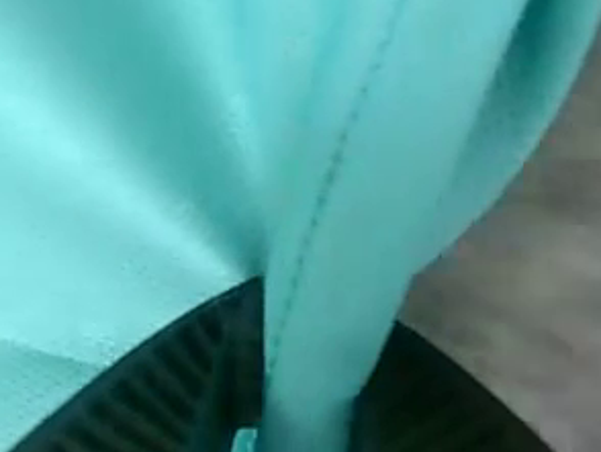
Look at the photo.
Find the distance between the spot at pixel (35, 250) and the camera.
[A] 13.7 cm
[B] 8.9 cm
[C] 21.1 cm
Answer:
A
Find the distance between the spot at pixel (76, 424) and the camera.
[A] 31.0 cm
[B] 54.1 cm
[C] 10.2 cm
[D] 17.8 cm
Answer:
C
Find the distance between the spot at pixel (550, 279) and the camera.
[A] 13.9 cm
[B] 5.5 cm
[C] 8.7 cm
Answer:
A
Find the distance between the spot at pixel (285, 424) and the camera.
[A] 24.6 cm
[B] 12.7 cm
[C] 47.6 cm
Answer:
B
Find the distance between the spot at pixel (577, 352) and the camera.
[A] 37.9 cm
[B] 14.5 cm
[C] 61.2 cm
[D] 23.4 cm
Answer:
B
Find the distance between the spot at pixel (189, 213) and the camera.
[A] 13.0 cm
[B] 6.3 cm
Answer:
A
